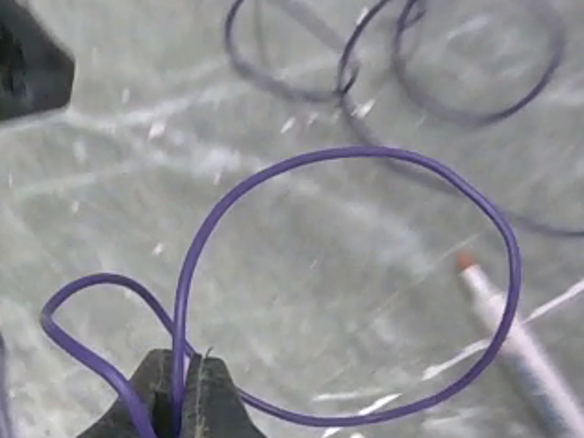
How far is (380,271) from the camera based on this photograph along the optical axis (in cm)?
30.8

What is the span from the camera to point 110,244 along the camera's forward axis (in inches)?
12.28

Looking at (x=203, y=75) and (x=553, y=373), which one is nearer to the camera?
(x=553, y=373)

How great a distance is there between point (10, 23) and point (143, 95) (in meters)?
0.188

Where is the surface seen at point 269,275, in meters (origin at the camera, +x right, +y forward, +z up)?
(-0.009, 0.308, -0.022)

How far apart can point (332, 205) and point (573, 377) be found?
108 mm

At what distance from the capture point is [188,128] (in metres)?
0.323

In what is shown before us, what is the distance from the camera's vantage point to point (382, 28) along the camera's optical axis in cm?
33.2

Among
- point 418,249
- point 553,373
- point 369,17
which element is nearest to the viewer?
point 553,373

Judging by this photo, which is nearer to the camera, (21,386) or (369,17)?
(21,386)

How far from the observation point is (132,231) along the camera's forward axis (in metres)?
0.313

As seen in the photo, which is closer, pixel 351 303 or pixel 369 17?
pixel 351 303

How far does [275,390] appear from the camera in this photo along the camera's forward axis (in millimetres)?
297

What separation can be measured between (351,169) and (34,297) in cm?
13.4

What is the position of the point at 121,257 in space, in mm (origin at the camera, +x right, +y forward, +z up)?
(-67, 311, -15)

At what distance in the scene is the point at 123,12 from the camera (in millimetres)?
336

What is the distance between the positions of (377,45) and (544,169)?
3.19 inches

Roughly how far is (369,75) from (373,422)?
13.5cm

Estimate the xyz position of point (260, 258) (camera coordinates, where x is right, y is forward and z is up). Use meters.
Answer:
(-0.013, 0.310, -0.016)

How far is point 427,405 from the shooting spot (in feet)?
0.968

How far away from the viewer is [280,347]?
301 millimetres

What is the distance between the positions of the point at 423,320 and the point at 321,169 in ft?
0.228

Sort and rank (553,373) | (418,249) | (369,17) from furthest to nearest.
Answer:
(369,17) > (418,249) > (553,373)
